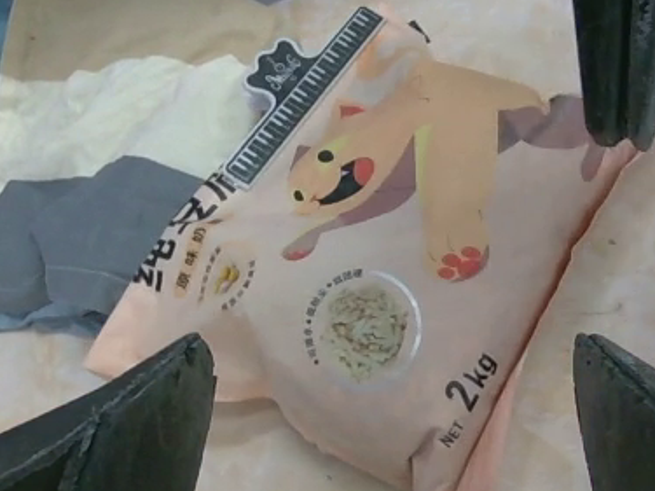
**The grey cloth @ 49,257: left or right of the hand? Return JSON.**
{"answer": "left"}

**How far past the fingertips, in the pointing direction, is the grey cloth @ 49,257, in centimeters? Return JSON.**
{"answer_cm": 17.3}

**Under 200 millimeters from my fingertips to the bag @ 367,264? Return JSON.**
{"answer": true}

